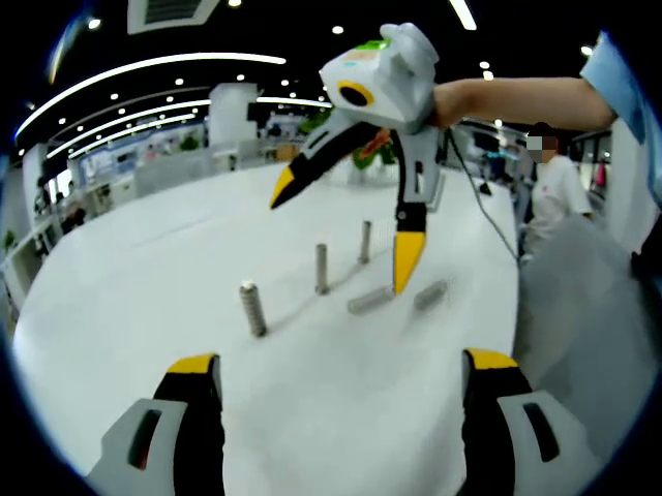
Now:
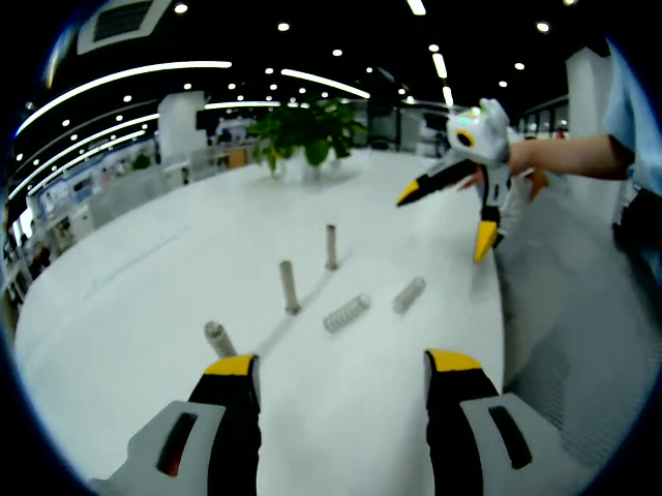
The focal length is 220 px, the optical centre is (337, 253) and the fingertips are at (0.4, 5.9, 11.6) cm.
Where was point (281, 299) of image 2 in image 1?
[313, 278]
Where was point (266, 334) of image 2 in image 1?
[293, 307]
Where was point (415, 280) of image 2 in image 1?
[438, 282]
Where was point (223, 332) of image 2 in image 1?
[256, 292]
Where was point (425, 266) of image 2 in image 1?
[449, 272]
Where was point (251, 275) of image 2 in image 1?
[288, 256]
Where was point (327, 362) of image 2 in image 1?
[345, 339]
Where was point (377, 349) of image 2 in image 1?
[393, 336]
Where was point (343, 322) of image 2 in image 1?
[366, 308]
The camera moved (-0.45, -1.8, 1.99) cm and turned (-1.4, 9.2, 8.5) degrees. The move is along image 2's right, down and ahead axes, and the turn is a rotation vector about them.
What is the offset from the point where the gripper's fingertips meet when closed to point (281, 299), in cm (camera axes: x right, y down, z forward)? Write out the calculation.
Same point in image 1: (313, 278)
Lens distortion: small
With the camera's turn undone = (313, 278) rotated by (1.4, -9.2, -8.5) degrees = (280, 279)
Disparity in y = 279 - 299 = -20 px
Pixels from centre = 279 - 253 = 26 px
Depth = (focal length · move down - pixels from centre · move ahead) / disparity = (220 · (-1.8) - 26 · 1.99) / (-20) = (-396 - 51.74) / (-20) = -447.74 / (-20) = 22.4 cm
Right of the camera ≈ -5.9 cm
Down from the camera ≈ 4.9 cm
Offset = (right, down, depth) - fingertips = (-5.9, 4.9, 22.4) - (0.4, 5.9, 11.6) = (-6.3, -1.0, 10.8) cm
Between the fingers? no
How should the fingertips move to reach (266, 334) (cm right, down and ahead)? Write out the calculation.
Same point in image 1: (293, 307)
Lens distortion: too large to triangulate
Estimated depth ≈ 19.0 cm
Right of the camera ≈ -6.7 cm
Down from the camera ≈ 7.6 cm
Offset = (right, down, depth) - fingertips = (-6.7, 7.6, 19.0) - (0.4, 5.9, 11.6) = (-7.1, 1.7, 7.4) cm
Between the fingers? no
